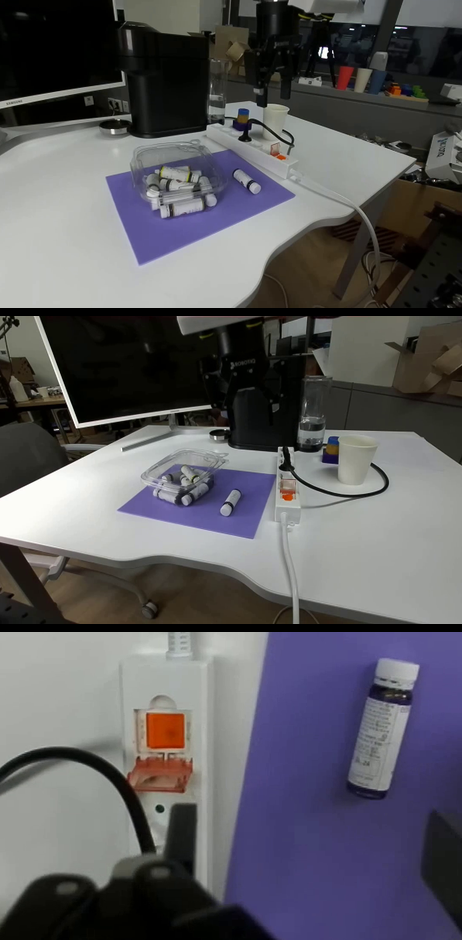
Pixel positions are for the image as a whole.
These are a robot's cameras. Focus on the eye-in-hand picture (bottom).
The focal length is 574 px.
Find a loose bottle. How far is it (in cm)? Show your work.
Location: (379, 738)
Endpoints: (365, 797), (399, 660)
Apparent size = √((399 − 365)² + (797 − 660)²) = 141 px
Physical size ≈ 7.8 cm
Depth = focal length × physical size ÷ apparent size = 574 × 7.8 ÷ 141 = 31.8 cm
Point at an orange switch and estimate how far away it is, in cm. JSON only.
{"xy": [165, 729], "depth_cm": 31.9}
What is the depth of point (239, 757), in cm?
35.8
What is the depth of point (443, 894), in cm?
15.4
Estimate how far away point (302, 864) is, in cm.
37.2
